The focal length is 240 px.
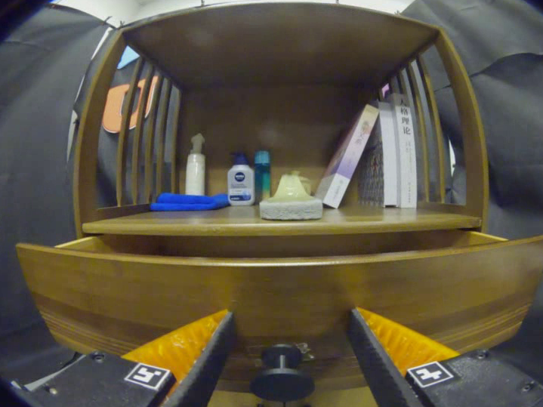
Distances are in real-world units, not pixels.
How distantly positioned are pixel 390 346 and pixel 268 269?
0.083 m

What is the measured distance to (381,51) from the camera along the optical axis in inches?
14.14

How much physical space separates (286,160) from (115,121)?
0.862 metres

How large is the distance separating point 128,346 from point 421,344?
218 mm

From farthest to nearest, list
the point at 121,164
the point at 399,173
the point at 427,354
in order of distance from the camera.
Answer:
1. the point at 399,173
2. the point at 121,164
3. the point at 427,354

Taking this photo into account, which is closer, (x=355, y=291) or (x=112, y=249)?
(x=355, y=291)

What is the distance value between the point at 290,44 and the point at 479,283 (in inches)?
20.40

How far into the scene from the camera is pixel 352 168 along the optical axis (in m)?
0.417

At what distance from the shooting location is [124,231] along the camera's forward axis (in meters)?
0.248

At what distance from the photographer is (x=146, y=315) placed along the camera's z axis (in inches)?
5.57

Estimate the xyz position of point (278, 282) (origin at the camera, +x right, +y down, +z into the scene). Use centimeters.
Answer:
(0.3, 5.3, 13.6)

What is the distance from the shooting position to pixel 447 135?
777 mm

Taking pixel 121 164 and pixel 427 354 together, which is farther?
pixel 121 164

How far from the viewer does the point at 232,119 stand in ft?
1.912

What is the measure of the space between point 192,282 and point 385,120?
454mm

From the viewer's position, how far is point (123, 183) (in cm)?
35.4

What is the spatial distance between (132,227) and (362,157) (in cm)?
49.5

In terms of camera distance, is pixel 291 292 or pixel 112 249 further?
pixel 112 249

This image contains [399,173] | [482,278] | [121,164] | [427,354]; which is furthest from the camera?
[399,173]

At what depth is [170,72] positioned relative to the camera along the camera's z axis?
46.0 cm

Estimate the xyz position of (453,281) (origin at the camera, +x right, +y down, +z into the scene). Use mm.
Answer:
(131, 63, 130)

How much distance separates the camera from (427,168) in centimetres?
36.8

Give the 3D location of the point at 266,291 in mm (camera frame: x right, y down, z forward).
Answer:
(-4, 60, 136)
